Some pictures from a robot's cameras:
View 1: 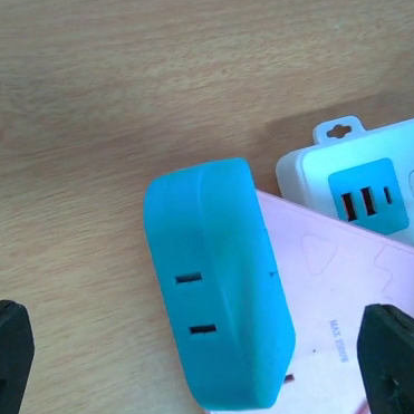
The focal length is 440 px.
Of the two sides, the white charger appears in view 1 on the right.
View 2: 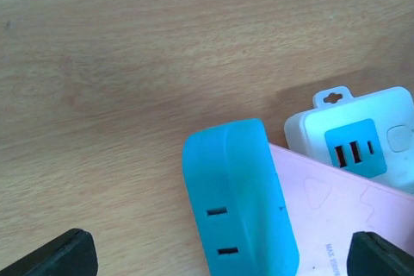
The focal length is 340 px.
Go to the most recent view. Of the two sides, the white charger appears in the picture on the right.
